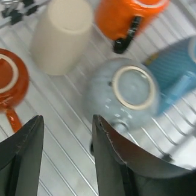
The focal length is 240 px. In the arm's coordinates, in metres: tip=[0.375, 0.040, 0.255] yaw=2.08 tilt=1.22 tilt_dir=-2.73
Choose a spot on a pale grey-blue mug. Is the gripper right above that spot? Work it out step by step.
Pale grey-blue mug: pixel (123, 93)
Going straight down, the gripper lands at: (30, 151)
Gap right in the picture ≈ 0.089 m
Gap up in the picture ≈ 0.055 m
Picture right, in the arm's axes = (cos(yaw), sin(yaw)) = (cos(2.08), sin(2.08)) = (-0.487, 0.873)
Picture up, in the arm's axes = (-sin(yaw), cos(yaw)) = (-0.873, -0.487)
Move = gap right × picture right + gap up × picture up = 0.089 × (-0.487, 0.873) + 0.055 × (-0.873, -0.487) = (-0.091, 0.051) m
Goal = tip + move = (0.375, 0.040) + (-0.091, 0.051) = (0.284, 0.091) m
Distance to move = √((-0.091)² + 0.051²) = 0.104 m
Lined up (within 0.02 m)? 0.104 ≥ 0.02, so no
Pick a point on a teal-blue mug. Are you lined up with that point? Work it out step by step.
Teal-blue mug: pixel (186, 66)
Going straight down, the gripper lands at: (30, 151)
Gap right in the picture ≈ 0.173 m
Gap up in the picture ≈ 0.093 m
Picture right, in the arm's axes = (cos(yaw), sin(yaw)) = (cos(2.08), sin(2.08)) = (-0.487, 0.873)
Picture up, in the arm's axes = (-sin(yaw), cos(yaw)) = (-0.873, -0.487)
Move = gap right × picture right + gap up × picture up = 0.173 × (-0.487, 0.873) + 0.093 × (-0.873, -0.487) = (-0.165, 0.106) m
Goal = tip + move = (0.375, 0.040) + (-0.165, 0.106) = (0.210, 0.146) m
Distance to move = √((-0.165)² + 0.106²) = 0.196 m
Lined up (within 0.02 m)? 0.196 ≥ 0.02, so no
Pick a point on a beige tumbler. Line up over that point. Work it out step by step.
Beige tumbler: pixel (61, 33)
Going straight down, the gripper lands at: (30, 151)
Gap right in the picture ≈ 0.013 m
Gap up in the picture ≈ 0.113 m
Picture right, in the arm's axes = (cos(yaw), sin(yaw)) = (cos(2.08), sin(2.08)) = (-0.487, 0.873)
Picture up, in the arm's axes = (-sin(yaw), cos(yaw)) = (-0.873, -0.487)
Move = gap right × picture right + gap up × picture up = 0.013 × (-0.487, 0.873) + 0.113 × (-0.873, -0.487) = (-0.105, -0.044) m
Goal = tip + move = (0.375, 0.040) + (-0.105, -0.044) = (0.270, -0.004) m
Distance to move = √((-0.105)² + (-0.044)²) = 0.114 m
Lined up before moving (within 0.02 m)? 0.114 ≥ 0.02, so no
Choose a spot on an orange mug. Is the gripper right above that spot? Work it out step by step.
Orange mug: pixel (130, 0)
Going straight down, the gripper lands at: (30, 151)
Gap right in the picture ≈ 0.109 m
Gap up in the picture ≈ 0.187 m
Picture right, in the arm's axes = (cos(yaw), sin(yaw)) = (cos(2.08), sin(2.08)) = (-0.487, 0.873)
Picture up, in the arm's axes = (-sin(yaw), cos(yaw)) = (-0.873, -0.487)
Move = gap right × picture right + gap up × picture up = 0.109 × (-0.487, 0.873) + 0.187 × (-0.873, -0.487) = (-0.216, 0.004) m
Goal = tip + move = (0.375, 0.040) + (-0.216, 0.004) = (0.159, 0.044) m
Distance to move = √((-0.216)² + 0.004²) = 0.216 m
Lined up (within 0.02 m)? 0.216 ≥ 0.02, so no
